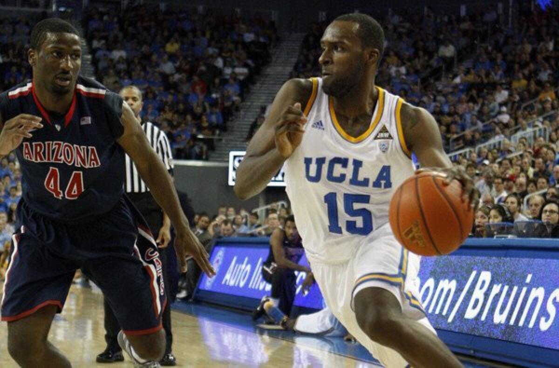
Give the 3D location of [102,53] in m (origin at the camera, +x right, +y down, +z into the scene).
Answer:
(-5.19, -3.81, 24.67)

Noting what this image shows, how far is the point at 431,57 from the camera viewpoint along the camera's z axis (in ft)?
79.6

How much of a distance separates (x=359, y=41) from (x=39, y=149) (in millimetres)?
1628

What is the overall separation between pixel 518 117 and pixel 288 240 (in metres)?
9.39

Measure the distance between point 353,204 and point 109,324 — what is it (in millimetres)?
3118

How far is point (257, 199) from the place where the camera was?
22.7 m

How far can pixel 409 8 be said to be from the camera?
92.6ft

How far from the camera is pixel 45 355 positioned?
13.0ft

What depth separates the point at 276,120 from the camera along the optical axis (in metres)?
3.95

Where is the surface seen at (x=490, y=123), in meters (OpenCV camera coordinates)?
(4.54, -1.30, 18.14)

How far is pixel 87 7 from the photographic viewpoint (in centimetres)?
2670

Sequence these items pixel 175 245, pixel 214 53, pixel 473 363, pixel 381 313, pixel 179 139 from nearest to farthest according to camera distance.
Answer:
pixel 381 313 → pixel 175 245 → pixel 473 363 → pixel 179 139 → pixel 214 53

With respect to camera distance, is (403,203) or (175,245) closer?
(403,203)

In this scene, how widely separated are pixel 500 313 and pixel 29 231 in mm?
3935

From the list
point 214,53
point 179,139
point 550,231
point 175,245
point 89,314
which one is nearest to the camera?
point 175,245

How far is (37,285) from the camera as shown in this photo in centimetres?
403

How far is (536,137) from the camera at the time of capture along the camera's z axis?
601 inches

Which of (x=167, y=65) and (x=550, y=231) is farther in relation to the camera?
(x=167, y=65)

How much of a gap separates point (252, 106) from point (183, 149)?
3.30 metres

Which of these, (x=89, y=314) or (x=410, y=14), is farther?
(x=410, y=14)

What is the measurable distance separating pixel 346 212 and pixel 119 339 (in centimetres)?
160

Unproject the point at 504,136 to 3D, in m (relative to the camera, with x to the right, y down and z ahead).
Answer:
(4.36, -0.91, 16.30)

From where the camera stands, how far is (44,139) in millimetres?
4016
